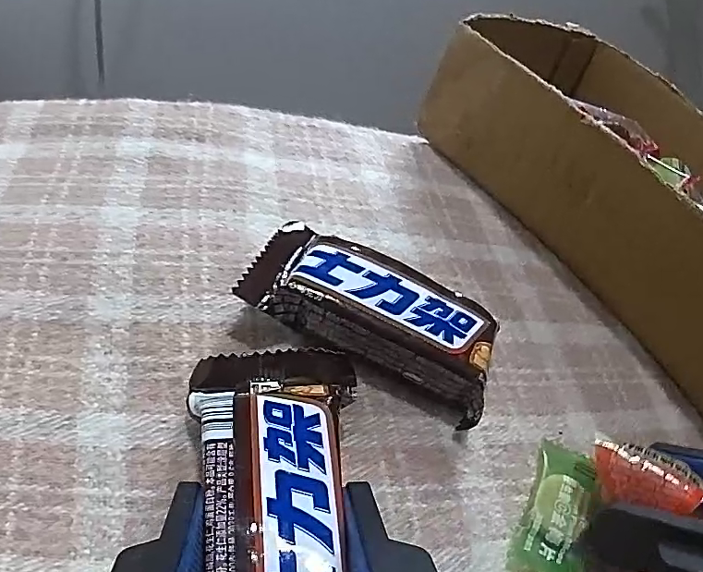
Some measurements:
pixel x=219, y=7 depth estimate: 54.9 centimeters
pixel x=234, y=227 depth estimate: 18.2 centimeters
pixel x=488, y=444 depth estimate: 15.4 centimeters
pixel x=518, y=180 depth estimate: 22.8 centimeters
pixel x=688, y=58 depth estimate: 68.5 centimeters
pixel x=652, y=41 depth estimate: 66.1 centimeters
